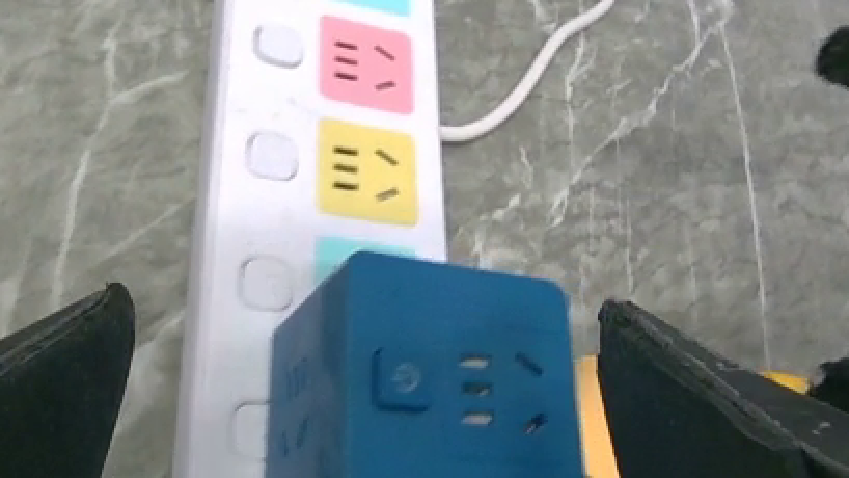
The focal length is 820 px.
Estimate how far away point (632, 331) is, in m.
0.129
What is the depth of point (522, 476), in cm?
17.6
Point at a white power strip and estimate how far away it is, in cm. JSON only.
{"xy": [322, 102], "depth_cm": 26.6}
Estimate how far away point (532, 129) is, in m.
0.352
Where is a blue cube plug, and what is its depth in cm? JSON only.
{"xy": [424, 408], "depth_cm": 17.2}
